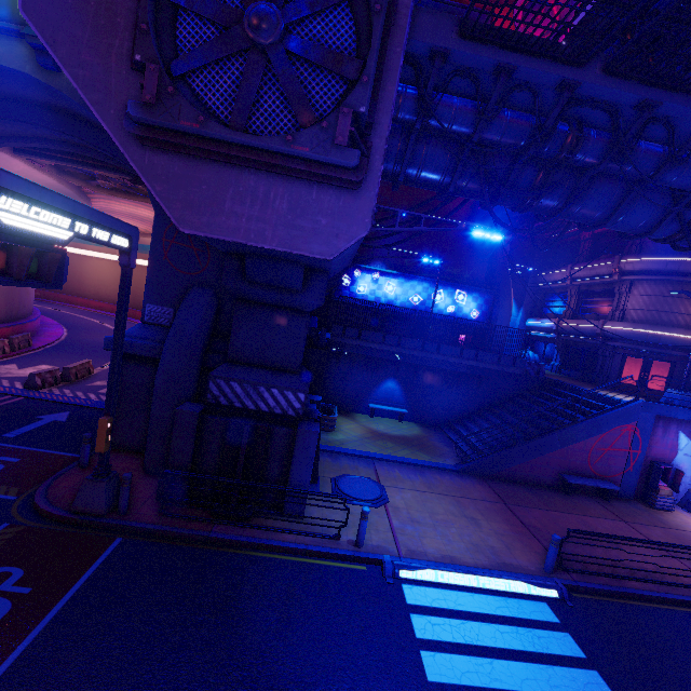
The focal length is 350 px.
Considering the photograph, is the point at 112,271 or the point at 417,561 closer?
the point at 417,561

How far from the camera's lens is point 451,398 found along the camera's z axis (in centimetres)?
2192

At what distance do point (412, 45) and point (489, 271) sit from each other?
2451cm

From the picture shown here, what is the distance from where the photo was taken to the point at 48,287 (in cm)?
608

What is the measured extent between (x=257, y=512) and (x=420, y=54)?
12.3 m

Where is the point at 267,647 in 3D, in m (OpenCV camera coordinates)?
(-1.45, 5.59, 6.39)

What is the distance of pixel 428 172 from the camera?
998cm

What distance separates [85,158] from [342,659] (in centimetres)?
2178

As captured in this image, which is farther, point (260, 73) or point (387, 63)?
point (387, 63)

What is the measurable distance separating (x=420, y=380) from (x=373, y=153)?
643 inches

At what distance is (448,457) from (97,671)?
14.6 metres

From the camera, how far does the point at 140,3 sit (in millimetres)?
5766

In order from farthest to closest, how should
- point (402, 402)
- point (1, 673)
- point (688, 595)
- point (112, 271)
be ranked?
point (112, 271) → point (402, 402) → point (688, 595) → point (1, 673)

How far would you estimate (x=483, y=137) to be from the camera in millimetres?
8969

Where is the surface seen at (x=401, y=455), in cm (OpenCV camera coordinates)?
(260, 512, 1614)

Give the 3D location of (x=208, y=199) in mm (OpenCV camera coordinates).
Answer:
(-2789, -2987, 7055)

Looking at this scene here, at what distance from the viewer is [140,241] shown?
149 ft

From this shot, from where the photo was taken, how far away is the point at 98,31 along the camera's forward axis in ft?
21.8

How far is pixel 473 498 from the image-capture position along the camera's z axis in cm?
1338

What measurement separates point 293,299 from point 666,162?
10.4 metres

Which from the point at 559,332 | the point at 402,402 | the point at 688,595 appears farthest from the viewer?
the point at 559,332

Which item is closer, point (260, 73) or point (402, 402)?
point (260, 73)

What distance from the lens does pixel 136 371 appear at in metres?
11.9
